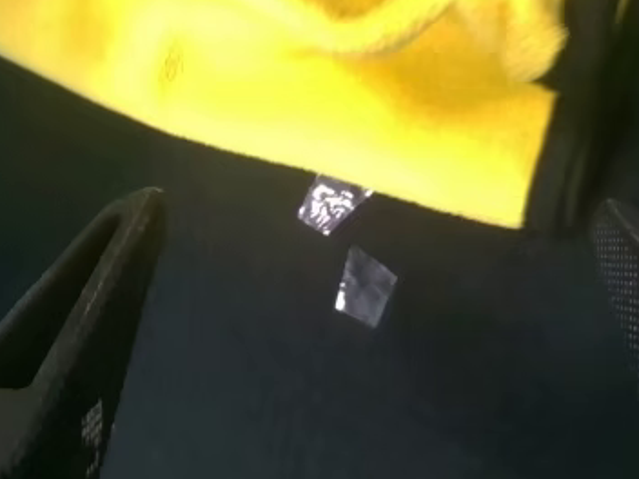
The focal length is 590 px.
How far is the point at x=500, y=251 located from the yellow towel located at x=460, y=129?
4.7cm

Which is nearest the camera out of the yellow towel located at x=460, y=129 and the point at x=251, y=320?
the yellow towel located at x=460, y=129

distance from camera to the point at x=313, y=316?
23.1cm

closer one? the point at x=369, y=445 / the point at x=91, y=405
the point at x=91, y=405

